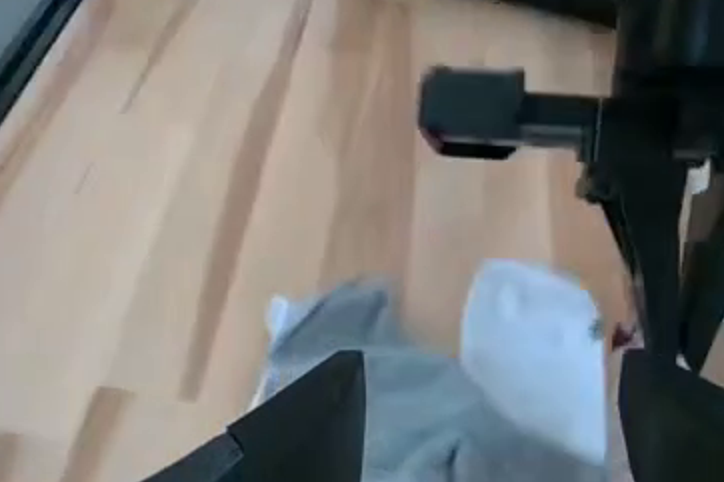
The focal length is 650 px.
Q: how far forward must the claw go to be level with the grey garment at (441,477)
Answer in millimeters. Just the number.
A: 110
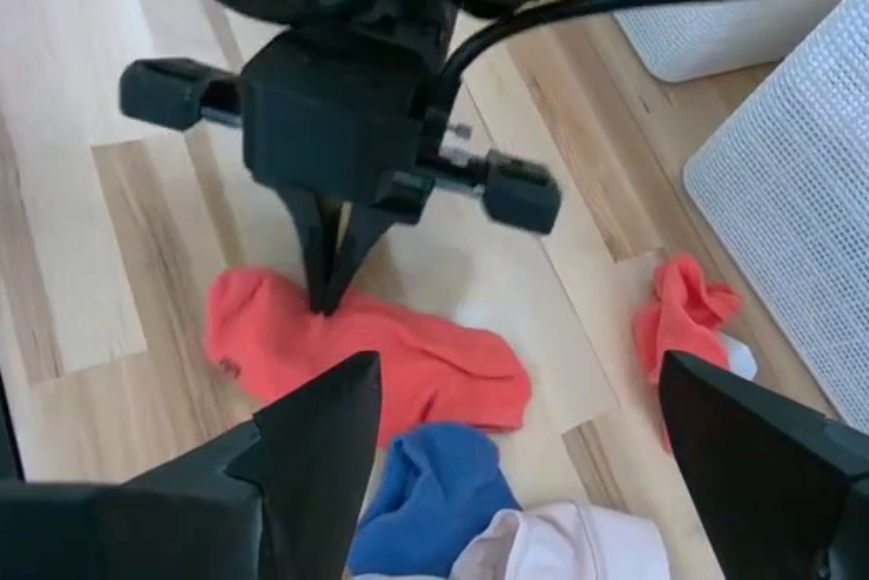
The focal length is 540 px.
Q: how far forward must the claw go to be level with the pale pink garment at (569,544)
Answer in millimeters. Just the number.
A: 103
